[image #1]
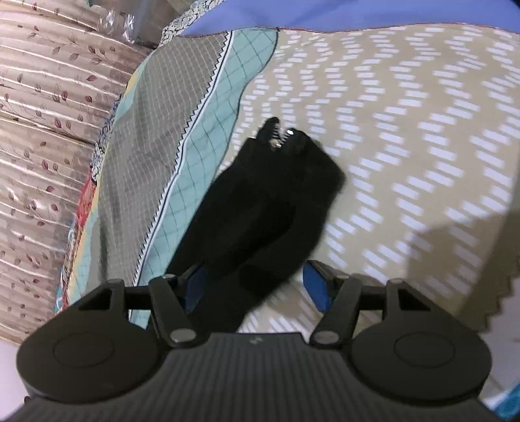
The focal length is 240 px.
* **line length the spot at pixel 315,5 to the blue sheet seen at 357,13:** 0.069 m
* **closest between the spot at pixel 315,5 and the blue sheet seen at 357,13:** The blue sheet seen at 357,13
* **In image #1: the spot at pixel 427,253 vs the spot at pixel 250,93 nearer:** The spot at pixel 427,253
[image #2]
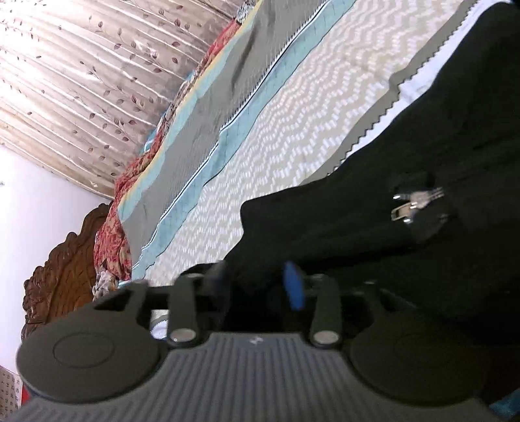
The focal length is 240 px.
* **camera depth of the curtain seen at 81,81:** 0.963 m
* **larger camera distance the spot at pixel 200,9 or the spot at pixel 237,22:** The spot at pixel 200,9
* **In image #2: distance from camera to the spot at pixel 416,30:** 0.142 m
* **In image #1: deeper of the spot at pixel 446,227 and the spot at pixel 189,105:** The spot at pixel 189,105
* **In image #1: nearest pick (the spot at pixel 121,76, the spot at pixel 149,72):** The spot at pixel 149,72
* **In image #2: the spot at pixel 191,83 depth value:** 0.859 m
